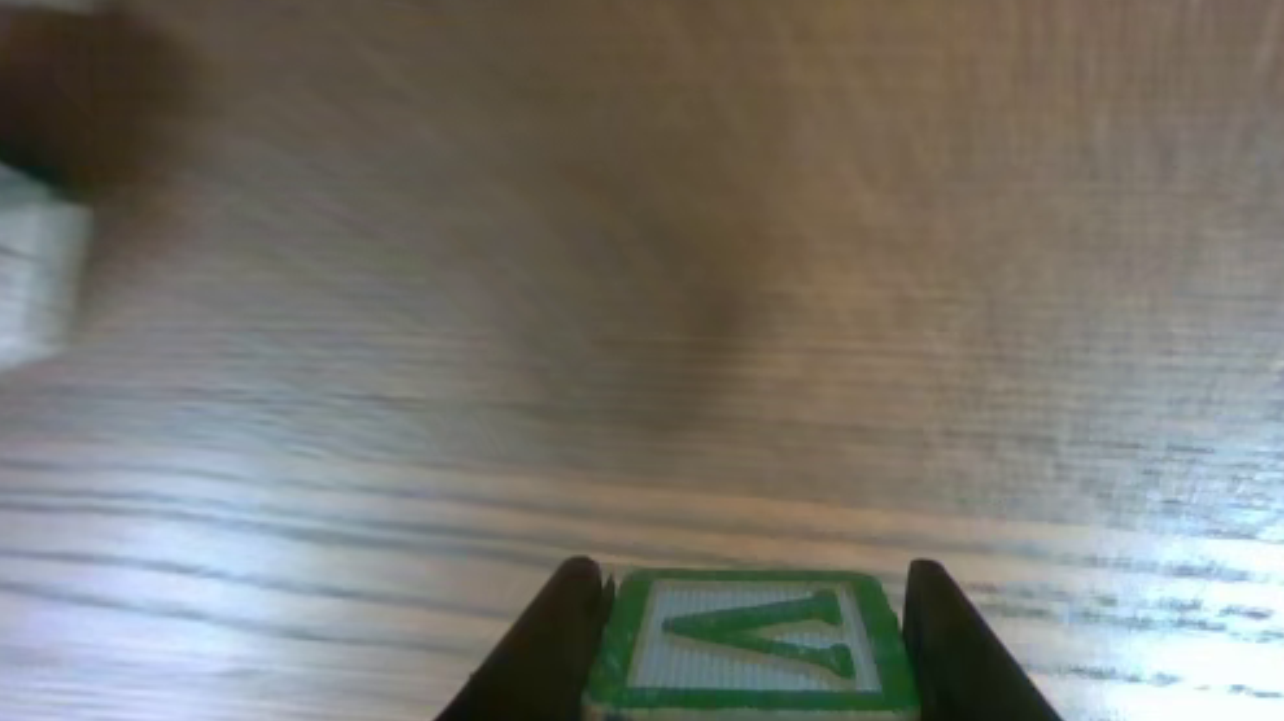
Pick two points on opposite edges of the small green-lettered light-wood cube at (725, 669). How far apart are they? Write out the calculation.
Physical size ≈ 2.7 cm
Opposite edges: (595, 669), (909, 669)
Size in pixels = 909 - 595 = 314 px
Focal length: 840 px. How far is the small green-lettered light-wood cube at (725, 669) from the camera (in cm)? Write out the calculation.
Depth = focal length × physical size / size in pixels = 840 × 2.7 / 314 = 7.2 cm
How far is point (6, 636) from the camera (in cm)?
16.5
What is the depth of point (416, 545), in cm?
14.7
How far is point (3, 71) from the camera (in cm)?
13.5
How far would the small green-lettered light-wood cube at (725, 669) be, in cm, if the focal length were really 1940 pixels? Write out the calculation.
Depth = focal length × physical size / size in pixels = 1940 × 2.7 / 314 = 16.7 cm
